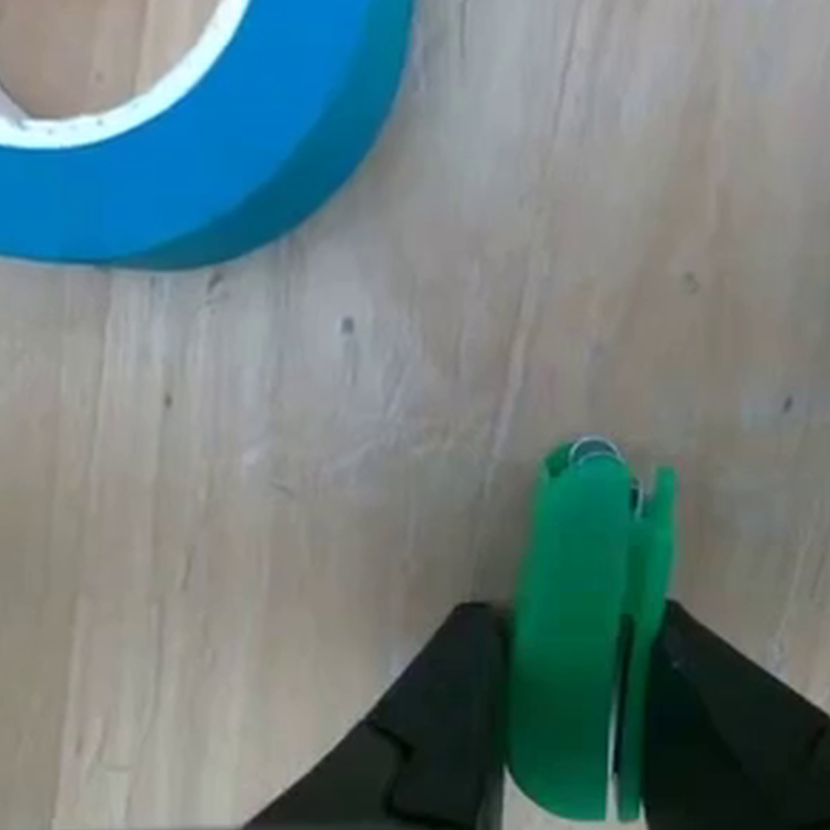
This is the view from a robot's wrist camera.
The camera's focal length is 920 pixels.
Edge to edge, the unlabelled green staple remover @ (575, 638) spans 1.4 centimetres.
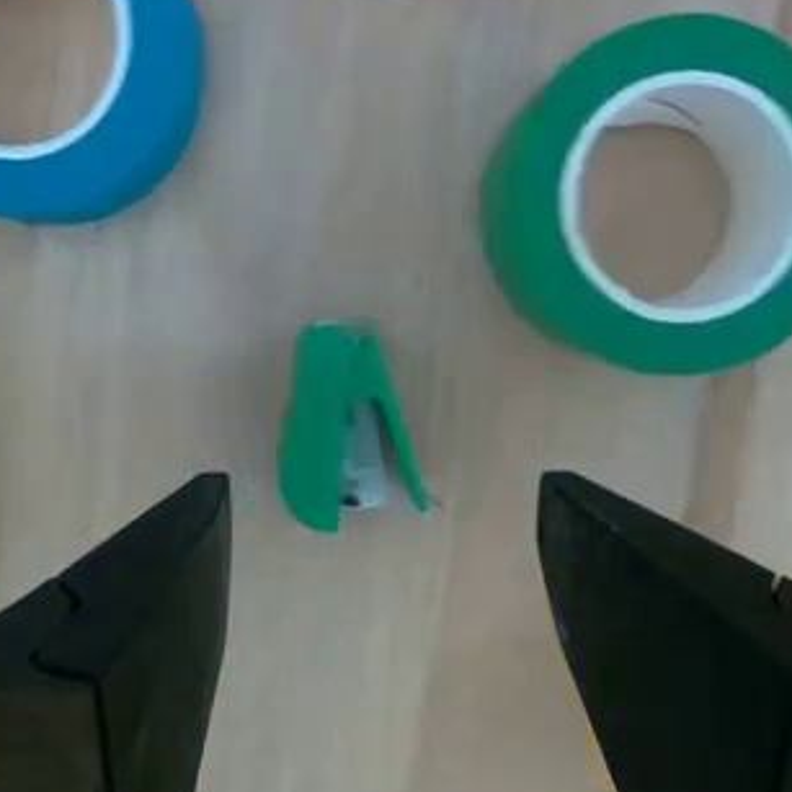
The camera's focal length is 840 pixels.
Edge to edge, the small green staple remover @ (344, 429) spans 2.3 centimetres.
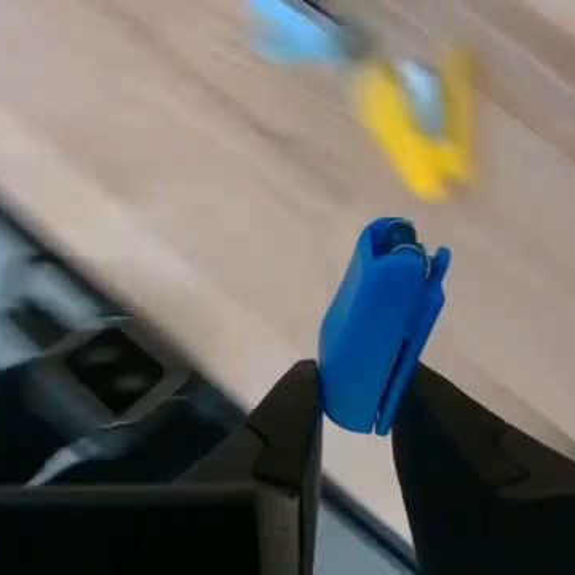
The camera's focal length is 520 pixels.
Edge to edge, the small blue plastic staple remover @ (380, 326) spans 1.9 centimetres.
